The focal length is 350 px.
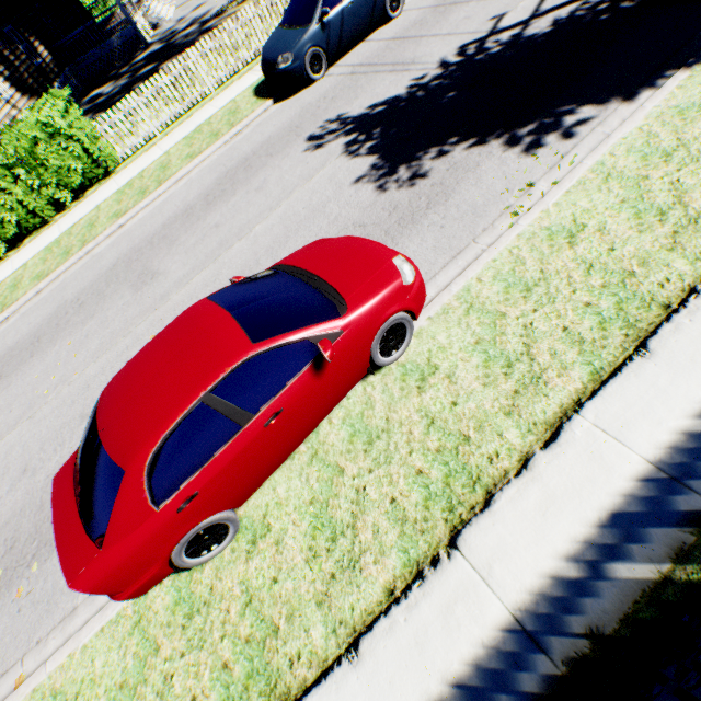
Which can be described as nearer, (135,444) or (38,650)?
(135,444)

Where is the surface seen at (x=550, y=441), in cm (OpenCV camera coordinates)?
(195, 89, 343)

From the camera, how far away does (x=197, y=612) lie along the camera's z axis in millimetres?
3770

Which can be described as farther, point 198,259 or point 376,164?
point 198,259

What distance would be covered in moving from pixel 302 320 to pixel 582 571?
10.8ft

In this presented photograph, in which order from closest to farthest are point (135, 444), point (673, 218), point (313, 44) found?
point (135, 444) → point (673, 218) → point (313, 44)

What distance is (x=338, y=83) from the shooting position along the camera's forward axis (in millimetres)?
9359

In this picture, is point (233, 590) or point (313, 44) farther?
point (313, 44)

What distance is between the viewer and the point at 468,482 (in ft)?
11.5

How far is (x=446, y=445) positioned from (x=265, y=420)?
191 centimetres

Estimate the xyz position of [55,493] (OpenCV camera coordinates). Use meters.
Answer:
(-3.27, 1.58, 3.88)

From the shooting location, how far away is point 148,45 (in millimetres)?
21172

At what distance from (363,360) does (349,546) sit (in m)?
1.93

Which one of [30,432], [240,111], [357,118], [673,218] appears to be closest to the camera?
[673,218]

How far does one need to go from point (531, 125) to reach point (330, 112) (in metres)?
4.98

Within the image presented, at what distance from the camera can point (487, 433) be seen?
3.66 metres

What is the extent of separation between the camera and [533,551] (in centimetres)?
305

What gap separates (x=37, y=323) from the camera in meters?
8.52

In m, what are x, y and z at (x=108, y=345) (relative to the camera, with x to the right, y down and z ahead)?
(-4.82, -0.10, 7.00)

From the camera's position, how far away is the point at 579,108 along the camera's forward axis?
5.73m

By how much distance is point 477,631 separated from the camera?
2926 millimetres

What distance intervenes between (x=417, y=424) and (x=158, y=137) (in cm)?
1393

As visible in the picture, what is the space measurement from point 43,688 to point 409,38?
553 inches
